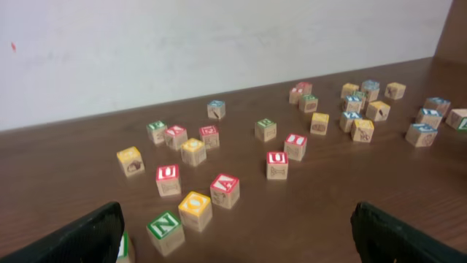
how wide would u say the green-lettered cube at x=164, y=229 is Approximately 3.6 centimetres.
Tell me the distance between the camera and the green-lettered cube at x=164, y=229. 25.3 centimetres, roughly.
